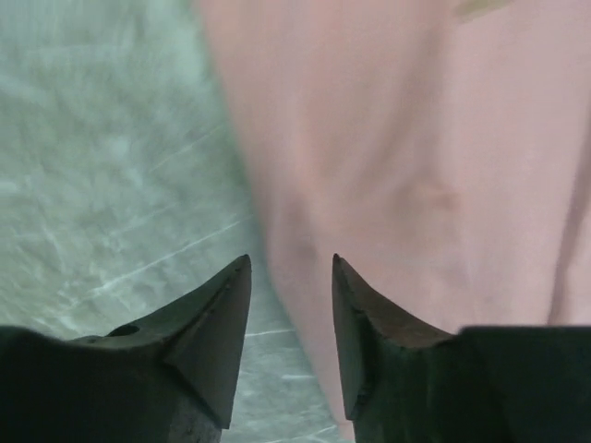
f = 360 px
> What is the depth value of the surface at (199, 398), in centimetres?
7.8cm
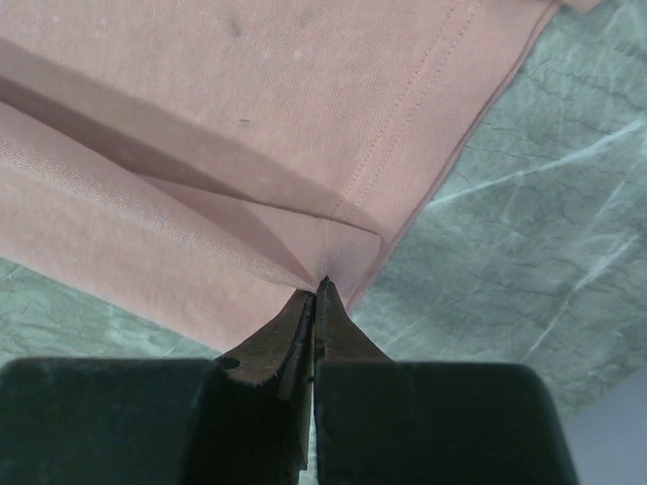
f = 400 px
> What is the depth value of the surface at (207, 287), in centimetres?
18.1cm
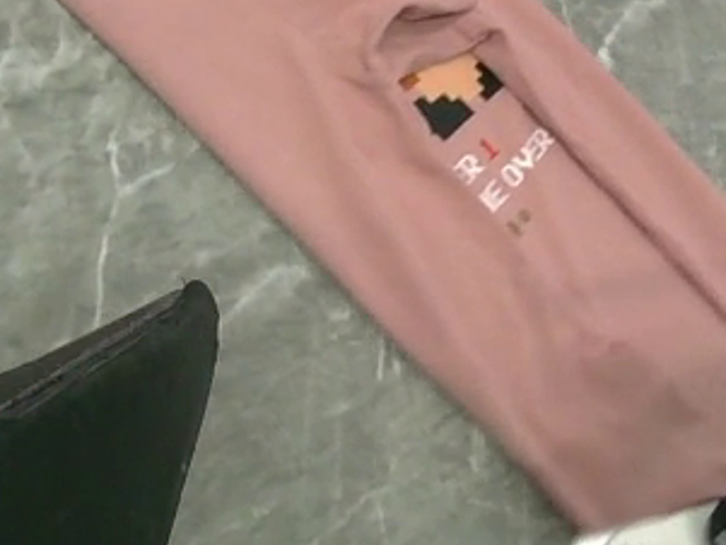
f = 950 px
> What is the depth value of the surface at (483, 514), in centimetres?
45.1cm
